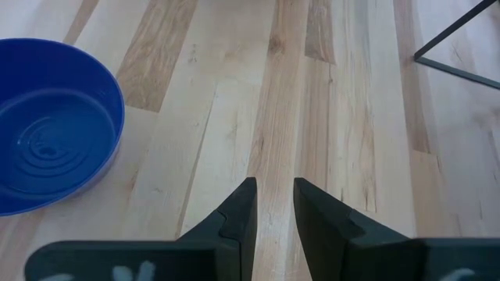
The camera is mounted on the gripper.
Aligning the fingers with the blue bowl at 61,98, as seen in the wrist camera, takes a vertical move of 0.017 meters up.
The fingertips would draw even with the blue bowl at 61,98 after a forward move of 0.106 meters.
To bring the tool in line with the blue bowl at 61,98, nudge it left.
